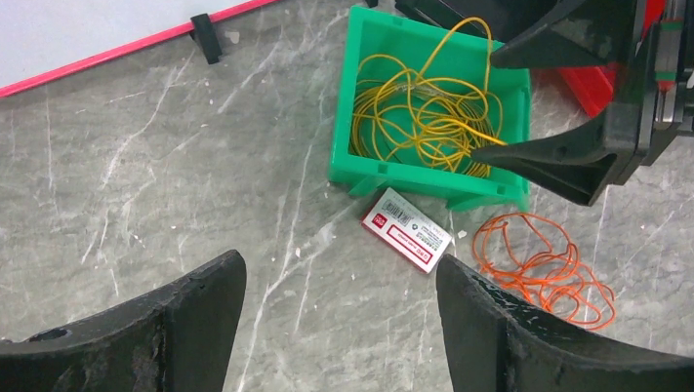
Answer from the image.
Input: is the surface at 189,112 more distant from the lens than the green bin at 403,177
Answer yes or no.
Output: Yes.
Input: Depth reading at the surface at 263,38? Reply in plain English.
Output: It's about 36.6cm away.
Input: i need the depth for the surface at 130,88
Reply in plain English.
Output: It's 33.4cm away.
